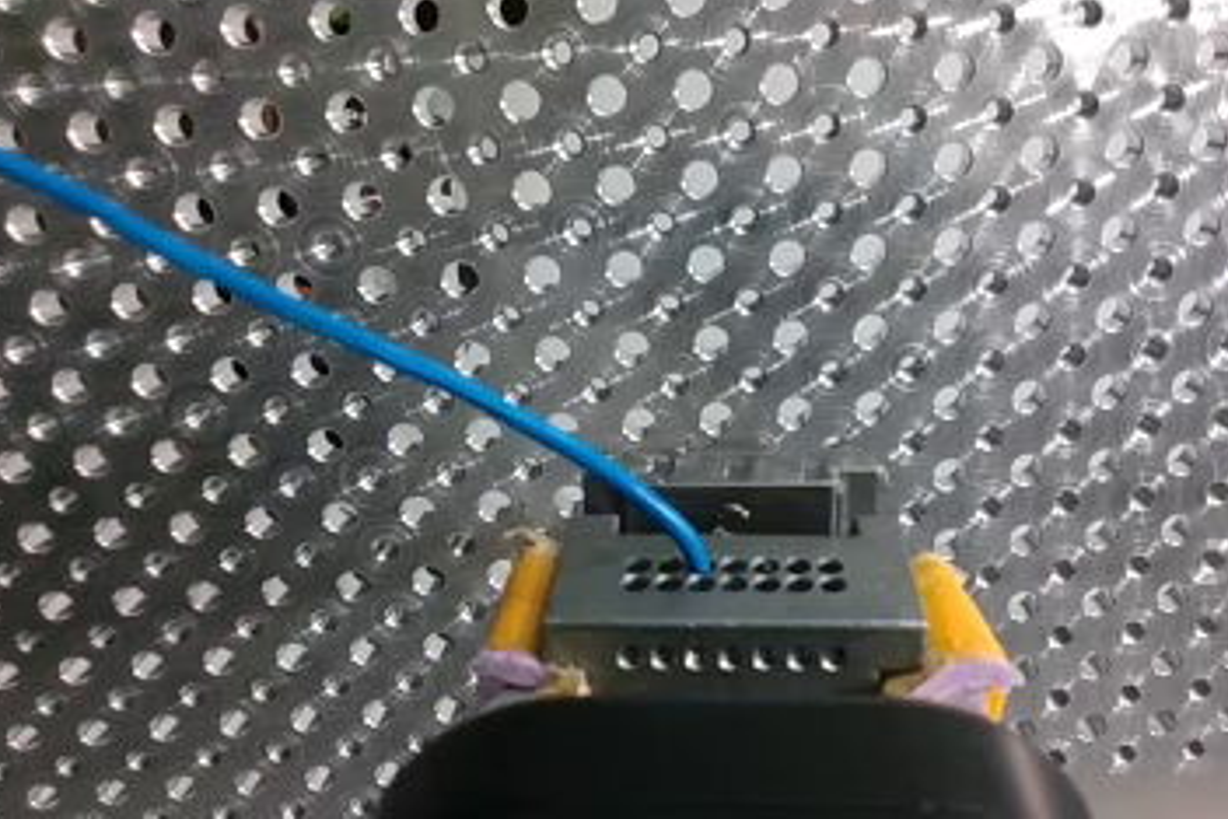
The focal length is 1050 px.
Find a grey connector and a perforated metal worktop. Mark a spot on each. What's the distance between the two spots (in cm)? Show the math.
Grey connector: pixel (739, 628), depth ≈ 12.4 cm
Perforated metal worktop: pixel (1201, 243), depth ≈ 25.8 cm
Gap in the image plane ≈ 13.4 cm
Depth gap = 25.8 - 12.4 = 13.4 cm
Total distance = √(gap in the image plane² + depth gap²) = √(13.4² + 13.4²) = 19.0 cm
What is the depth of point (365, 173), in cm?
24.9
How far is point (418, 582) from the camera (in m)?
0.28
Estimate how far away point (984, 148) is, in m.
0.25
